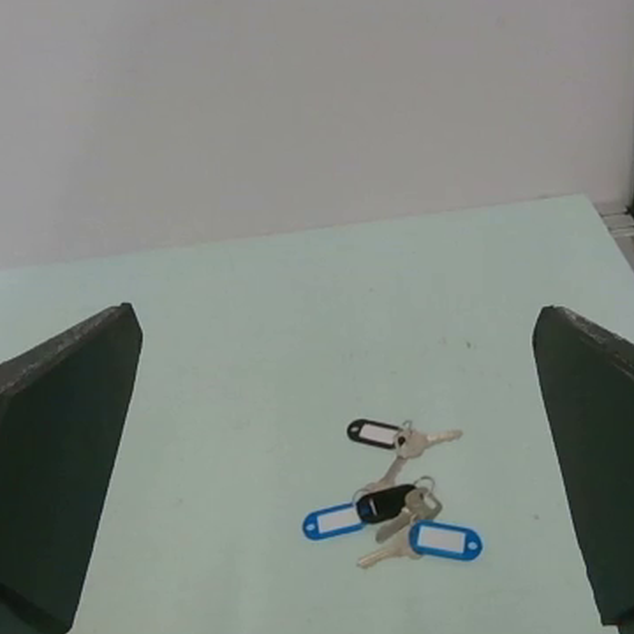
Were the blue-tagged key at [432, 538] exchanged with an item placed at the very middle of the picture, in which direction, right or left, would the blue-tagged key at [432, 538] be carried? left
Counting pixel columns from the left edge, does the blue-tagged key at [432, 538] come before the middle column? no
